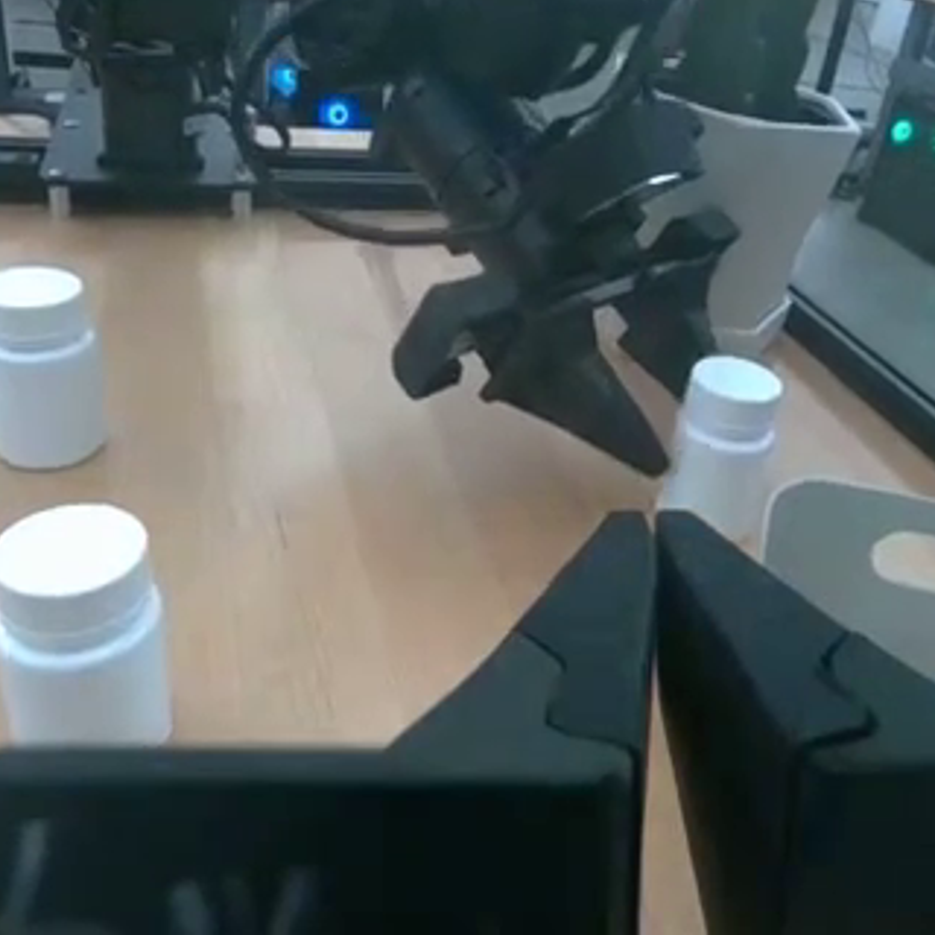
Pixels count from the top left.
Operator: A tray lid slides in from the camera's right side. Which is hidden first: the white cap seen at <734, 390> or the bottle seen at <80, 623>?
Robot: the white cap
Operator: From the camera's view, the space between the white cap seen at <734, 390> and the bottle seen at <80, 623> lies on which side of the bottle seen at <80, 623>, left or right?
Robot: right
